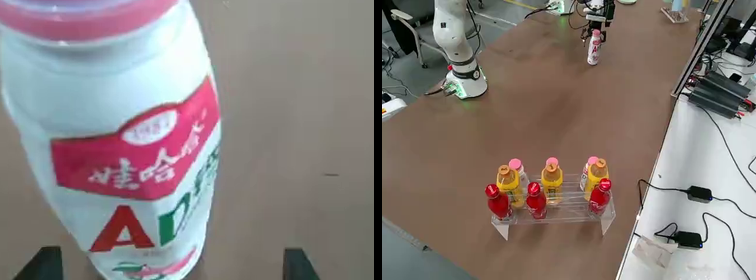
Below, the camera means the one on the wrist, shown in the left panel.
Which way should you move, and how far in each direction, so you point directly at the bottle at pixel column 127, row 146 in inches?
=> left 0.2, up 2.2
